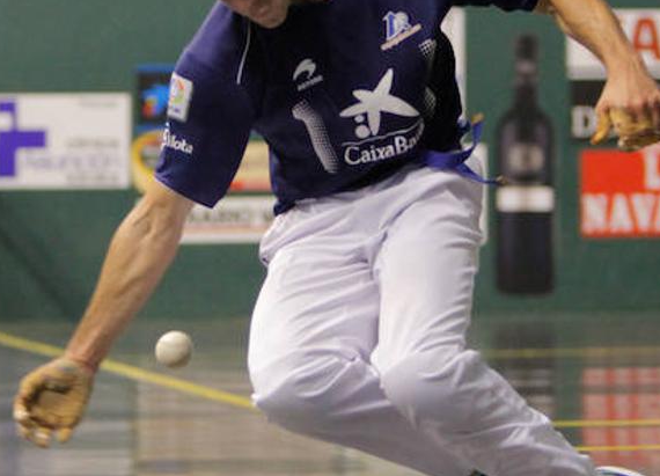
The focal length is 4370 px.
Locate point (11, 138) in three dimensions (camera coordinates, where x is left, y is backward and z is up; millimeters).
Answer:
(2115, -28999, 660)

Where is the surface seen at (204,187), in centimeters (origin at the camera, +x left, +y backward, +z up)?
(24, -819, 10)

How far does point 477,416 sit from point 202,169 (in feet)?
2.27

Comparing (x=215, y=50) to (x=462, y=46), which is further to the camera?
(x=462, y=46)

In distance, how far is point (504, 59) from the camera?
29444 mm

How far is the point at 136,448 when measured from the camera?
13.2m

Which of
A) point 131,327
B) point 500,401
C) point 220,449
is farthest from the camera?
point 131,327

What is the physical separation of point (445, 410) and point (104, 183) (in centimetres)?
2124

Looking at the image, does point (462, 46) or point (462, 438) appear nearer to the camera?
point (462, 438)

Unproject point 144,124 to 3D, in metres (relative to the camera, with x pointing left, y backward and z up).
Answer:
(1.24, -29.23, 0.76)

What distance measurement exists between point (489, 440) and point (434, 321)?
245 millimetres

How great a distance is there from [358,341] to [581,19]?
784 mm

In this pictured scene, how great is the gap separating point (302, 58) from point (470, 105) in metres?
21.3

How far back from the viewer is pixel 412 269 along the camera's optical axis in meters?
8.28

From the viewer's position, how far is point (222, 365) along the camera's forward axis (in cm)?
2038

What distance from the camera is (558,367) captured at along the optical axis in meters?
20.0

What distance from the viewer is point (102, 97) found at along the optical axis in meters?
29.2

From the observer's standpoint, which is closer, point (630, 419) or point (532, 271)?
point (630, 419)

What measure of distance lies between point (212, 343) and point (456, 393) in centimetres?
1586

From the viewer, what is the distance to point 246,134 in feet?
27.0

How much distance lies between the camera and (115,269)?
792cm

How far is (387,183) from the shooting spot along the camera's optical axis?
28.1 ft

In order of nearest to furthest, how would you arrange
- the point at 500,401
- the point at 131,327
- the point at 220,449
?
the point at 500,401, the point at 220,449, the point at 131,327
